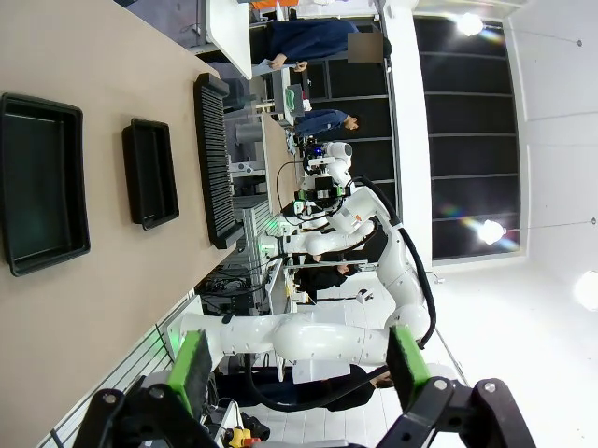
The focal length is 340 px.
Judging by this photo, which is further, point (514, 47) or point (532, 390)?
point (514, 47)

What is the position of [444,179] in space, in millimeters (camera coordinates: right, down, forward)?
(2347, -791, 5101)

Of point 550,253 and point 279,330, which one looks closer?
point 279,330

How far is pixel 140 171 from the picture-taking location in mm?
565

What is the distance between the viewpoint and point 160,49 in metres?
0.617

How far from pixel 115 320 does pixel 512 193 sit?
19.848 ft

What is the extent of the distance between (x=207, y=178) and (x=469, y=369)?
339.7cm

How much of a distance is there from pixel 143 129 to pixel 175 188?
14.1 cm

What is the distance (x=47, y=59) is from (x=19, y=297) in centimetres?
29.6

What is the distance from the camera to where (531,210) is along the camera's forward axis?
468.2cm

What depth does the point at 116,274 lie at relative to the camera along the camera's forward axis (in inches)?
18.78

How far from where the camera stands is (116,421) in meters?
0.084

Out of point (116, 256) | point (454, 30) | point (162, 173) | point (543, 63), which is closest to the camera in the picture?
point (116, 256)

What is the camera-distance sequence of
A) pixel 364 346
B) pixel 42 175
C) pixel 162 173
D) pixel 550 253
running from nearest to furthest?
1. pixel 42 175
2. pixel 162 173
3. pixel 364 346
4. pixel 550 253

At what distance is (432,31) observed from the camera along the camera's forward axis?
4.572 meters

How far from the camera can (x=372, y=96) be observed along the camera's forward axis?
5.013 m

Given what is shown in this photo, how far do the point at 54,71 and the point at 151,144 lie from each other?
285 mm

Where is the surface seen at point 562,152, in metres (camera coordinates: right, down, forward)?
(3.697, -1.066, 3.627)

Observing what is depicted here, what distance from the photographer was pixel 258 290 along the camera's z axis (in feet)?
6.553

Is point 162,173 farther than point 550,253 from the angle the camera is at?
No

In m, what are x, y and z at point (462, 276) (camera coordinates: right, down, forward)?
(2.603, 0.774, 4.952)

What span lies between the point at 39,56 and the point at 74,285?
0.999 ft

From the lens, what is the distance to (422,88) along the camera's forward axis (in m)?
4.773
